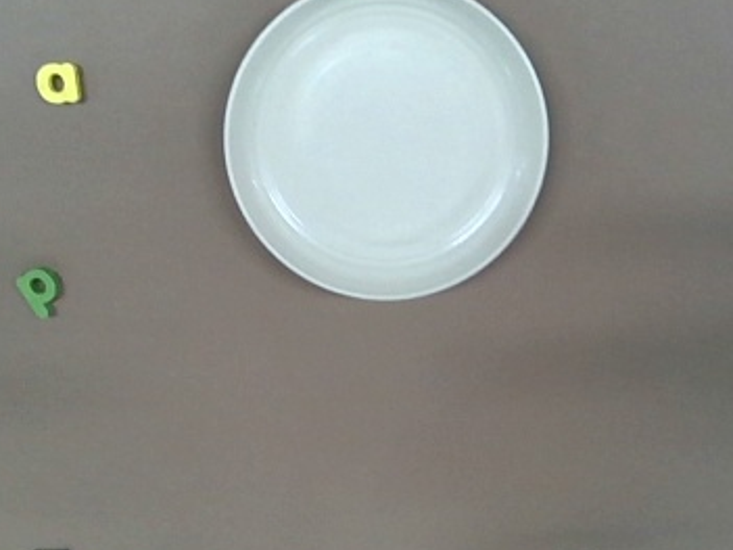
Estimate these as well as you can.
In three-dimensional space, how far apart are the beige plate at (387, 136) and the point at (635, 51)? 0.163 meters.
How much distance lies between the point at (44, 381) and the point at (627, 314), point to point? 0.408 meters.
Tell me the distance between the camera and the beige plate at (387, 136). 0.515 meters.
